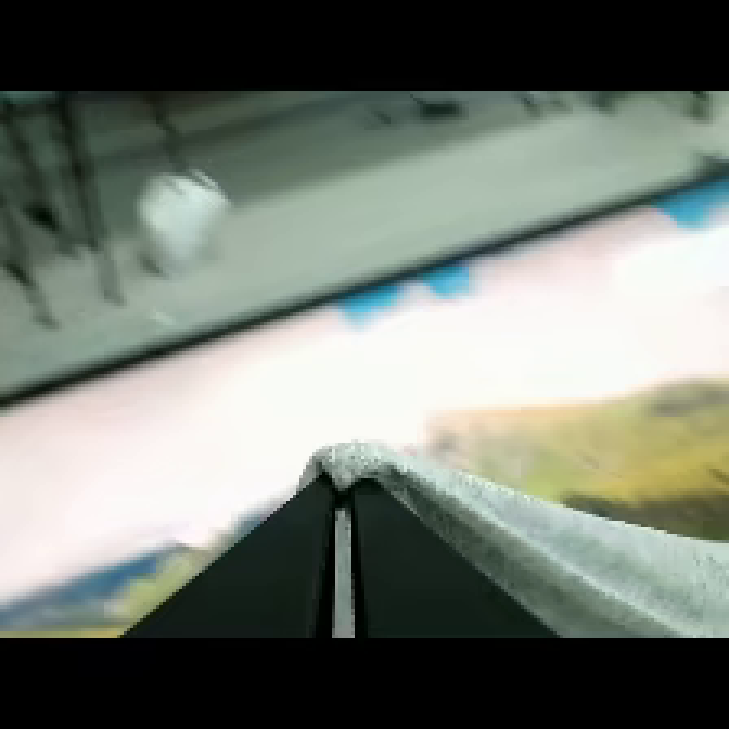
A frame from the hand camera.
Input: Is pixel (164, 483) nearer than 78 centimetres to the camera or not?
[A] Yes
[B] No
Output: B
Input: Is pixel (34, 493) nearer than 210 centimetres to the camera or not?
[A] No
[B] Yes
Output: B
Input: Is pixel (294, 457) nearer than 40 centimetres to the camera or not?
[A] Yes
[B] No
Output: B
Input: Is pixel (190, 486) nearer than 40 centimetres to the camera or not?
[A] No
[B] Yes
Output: A
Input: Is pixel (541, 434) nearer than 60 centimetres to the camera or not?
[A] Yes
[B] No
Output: B
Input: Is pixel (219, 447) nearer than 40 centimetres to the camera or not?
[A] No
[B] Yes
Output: A
